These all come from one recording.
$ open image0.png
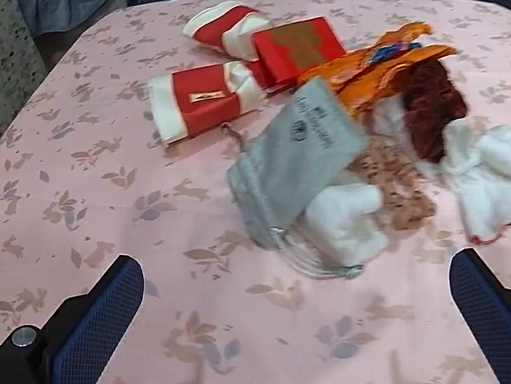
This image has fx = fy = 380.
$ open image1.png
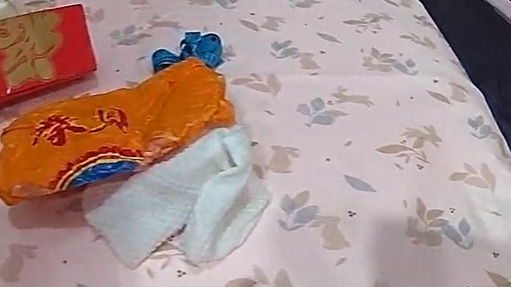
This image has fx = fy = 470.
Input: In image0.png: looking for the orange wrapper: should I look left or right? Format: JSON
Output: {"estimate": "right"}
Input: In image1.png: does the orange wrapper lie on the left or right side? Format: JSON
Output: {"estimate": "left"}
